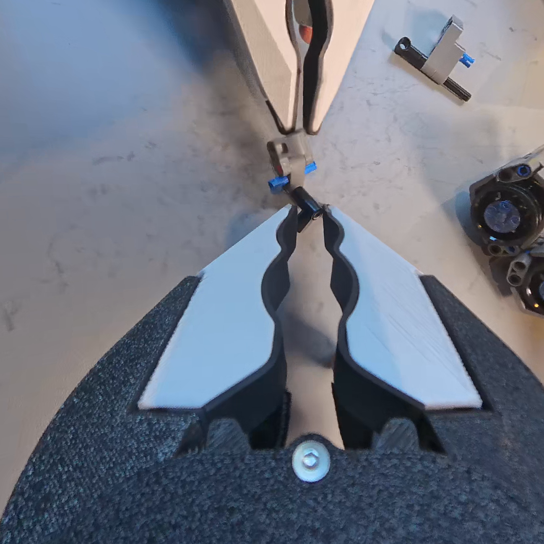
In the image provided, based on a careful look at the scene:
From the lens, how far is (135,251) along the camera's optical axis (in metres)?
0.15

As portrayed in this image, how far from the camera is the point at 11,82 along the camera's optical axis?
0.493ft

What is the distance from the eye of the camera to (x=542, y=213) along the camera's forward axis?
13.4 centimetres

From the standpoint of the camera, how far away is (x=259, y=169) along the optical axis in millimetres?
160

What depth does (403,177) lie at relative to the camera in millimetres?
171

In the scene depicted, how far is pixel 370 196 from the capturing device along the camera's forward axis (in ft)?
0.55

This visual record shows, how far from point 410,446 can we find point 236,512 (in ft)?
0.10

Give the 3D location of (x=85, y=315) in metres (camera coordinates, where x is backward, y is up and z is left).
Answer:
(-0.142, -0.015, 0.070)

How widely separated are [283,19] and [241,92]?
0.197 feet

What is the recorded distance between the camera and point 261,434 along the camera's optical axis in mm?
144

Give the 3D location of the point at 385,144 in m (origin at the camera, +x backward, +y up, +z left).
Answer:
(-0.172, 0.071, -0.063)

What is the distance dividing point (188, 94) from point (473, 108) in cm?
16.6

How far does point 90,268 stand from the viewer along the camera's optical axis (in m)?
0.14

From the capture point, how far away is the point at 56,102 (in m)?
0.15

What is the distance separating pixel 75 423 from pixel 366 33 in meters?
0.22

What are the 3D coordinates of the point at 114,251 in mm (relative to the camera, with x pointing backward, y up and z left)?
(-147, 10, 63)
